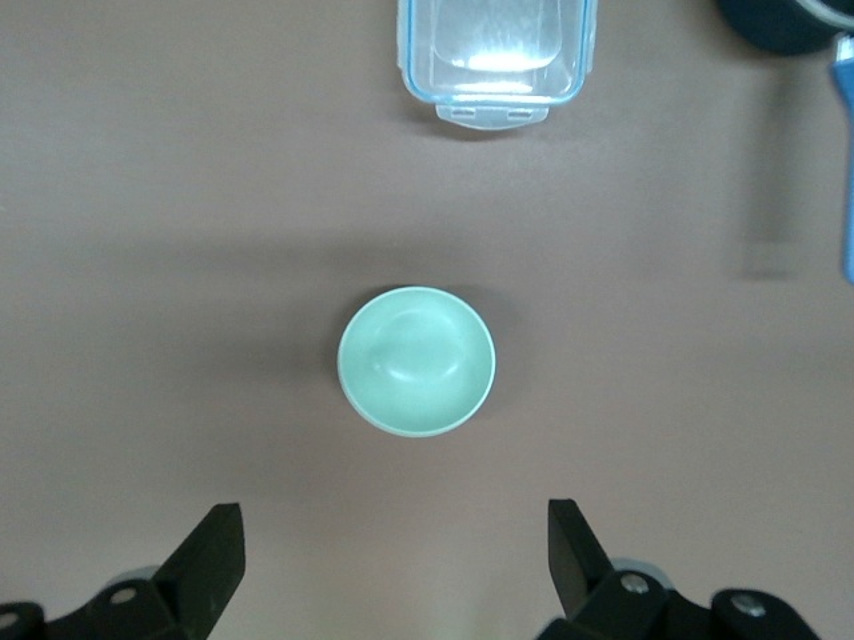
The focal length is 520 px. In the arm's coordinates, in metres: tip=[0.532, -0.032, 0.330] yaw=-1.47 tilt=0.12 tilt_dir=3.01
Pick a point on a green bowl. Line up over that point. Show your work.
Green bowl: pixel (416, 352)
Going straight down, the gripper lands at: (424, 307)
Offset right in the picture ≈ -0.007 m
Offset up in the picture ≈ -0.043 m
Picture right, in the arm's axes = (cos(yaw), sin(yaw)) = (cos(-1.47), sin(-1.47)) = (0.101, -0.995)
Picture up, in the arm's axes = (-sin(yaw), cos(yaw)) = (0.995, 0.101)
Move = offset right · picture right + offset up · picture up = -0.007 · (0.101, -0.995) + (-0.043) · (0.995, 0.101) = (-0.043, 0.003) m
Target = tip + move = (0.532, -0.032) + (-0.043, 0.003) = (0.489, -0.029) m
Distance to move = √((-0.043)² + 0.003²) = 0.043 m
Lined up before moving (within 0.02 m)? 0.043 ≥ 0.02, so no
